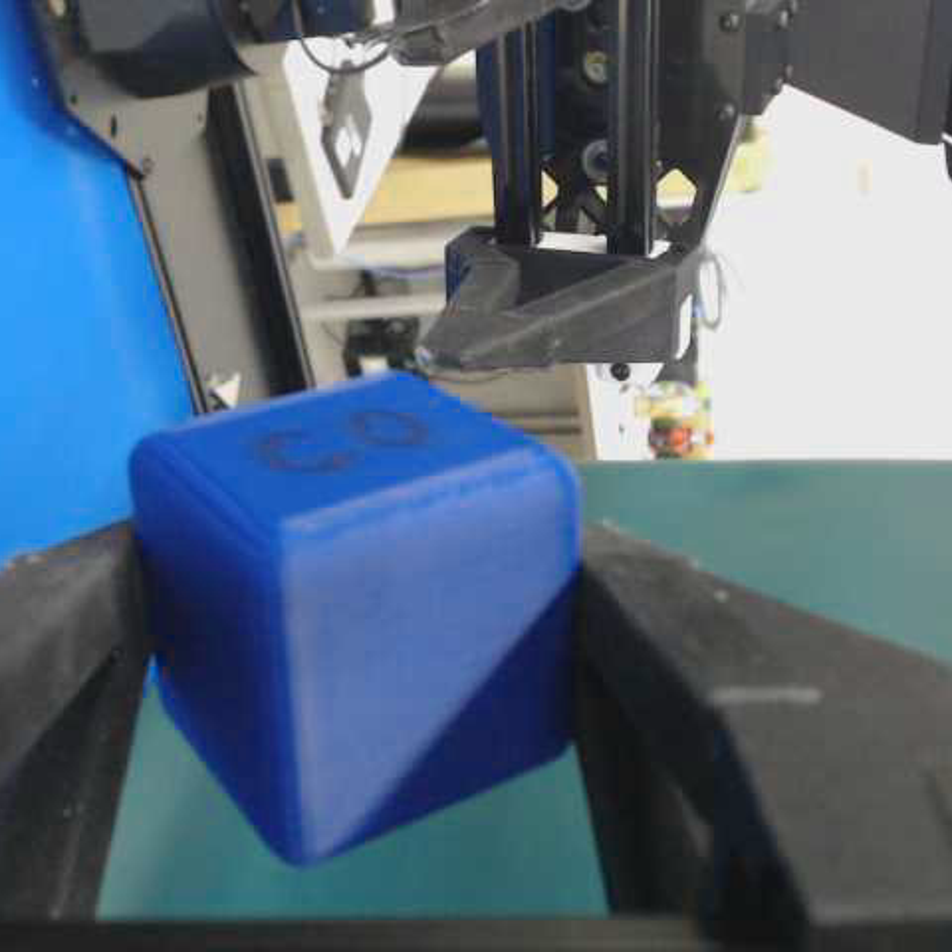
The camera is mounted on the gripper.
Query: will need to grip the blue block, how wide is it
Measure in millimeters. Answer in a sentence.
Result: The blue block measures 51 millimeters across.
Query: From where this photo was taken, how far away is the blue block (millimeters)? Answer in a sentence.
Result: The blue block appears at a camera distance of 131 millimeters.
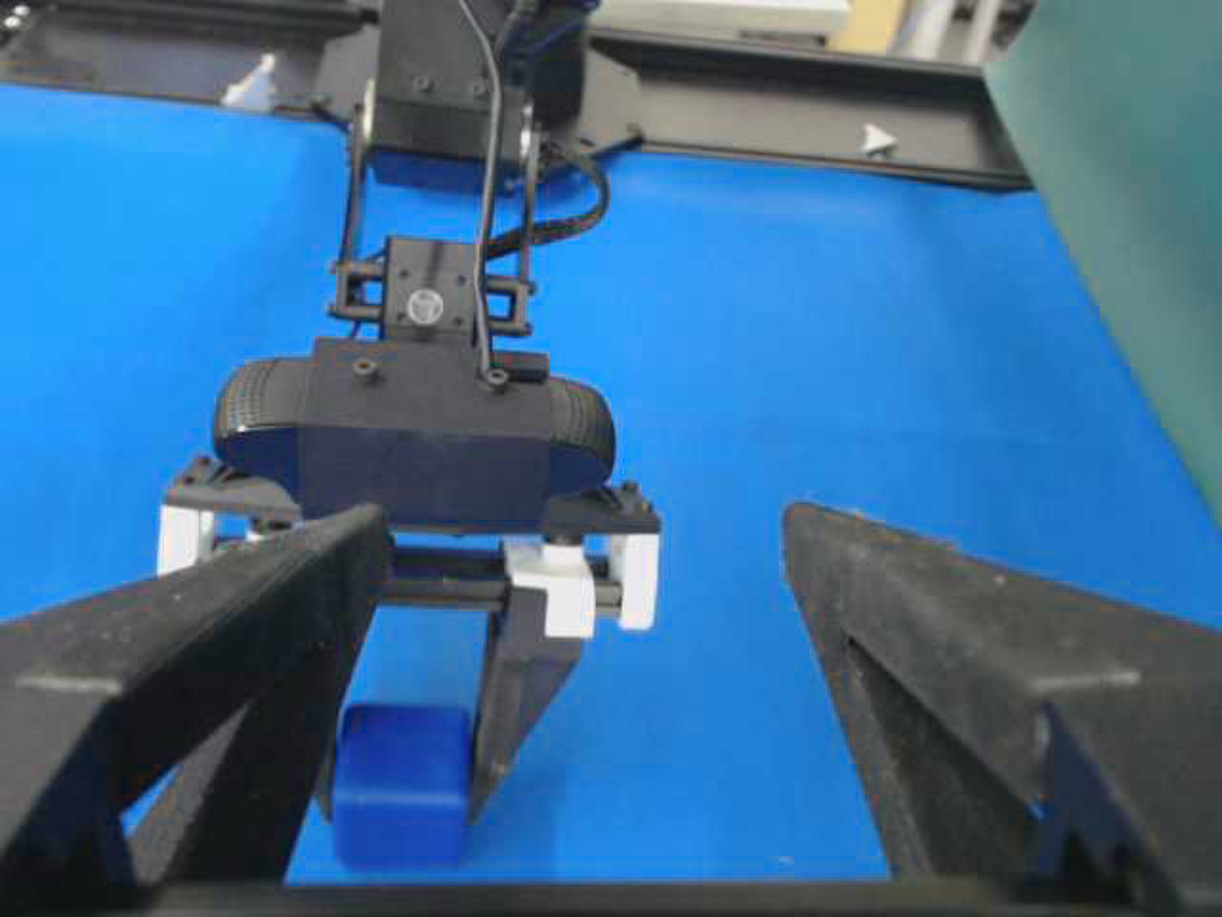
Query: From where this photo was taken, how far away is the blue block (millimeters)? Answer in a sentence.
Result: The blue block appears at a camera distance of 370 millimeters.
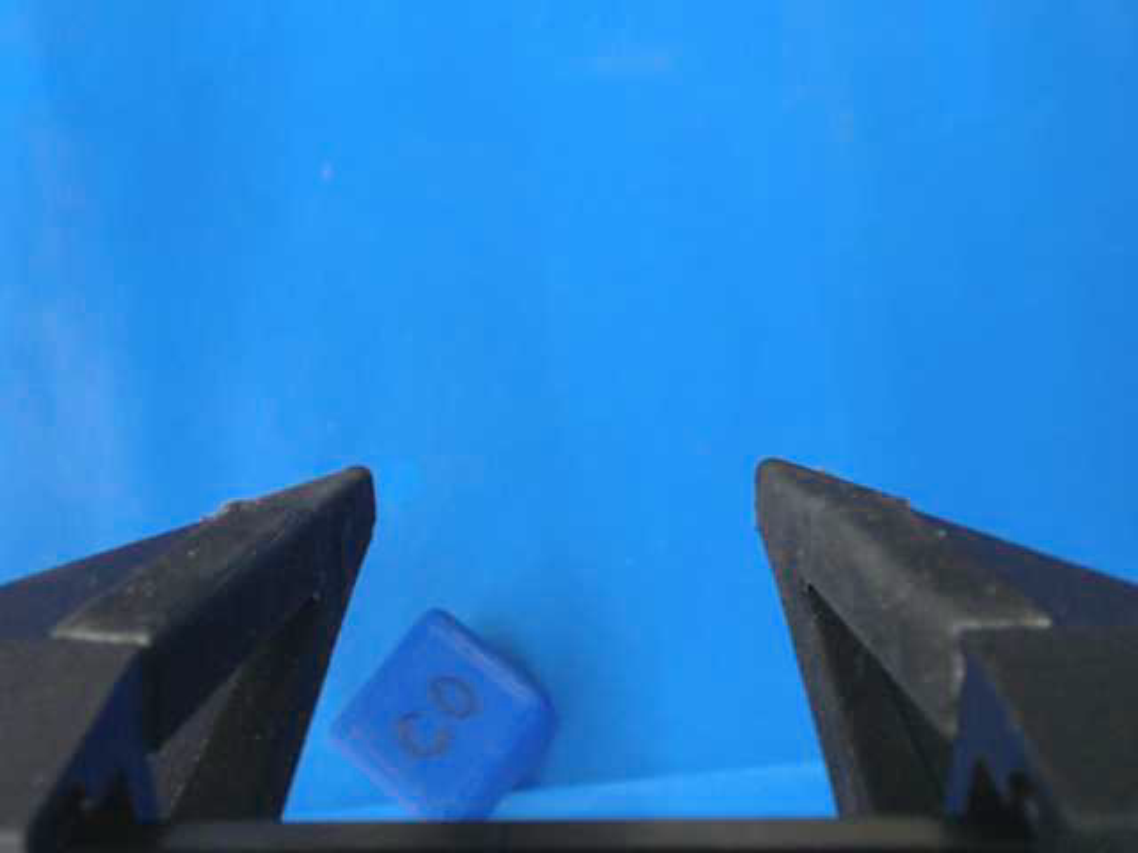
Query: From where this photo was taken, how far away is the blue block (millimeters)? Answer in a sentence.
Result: The blue block appears at a camera distance of 266 millimeters.
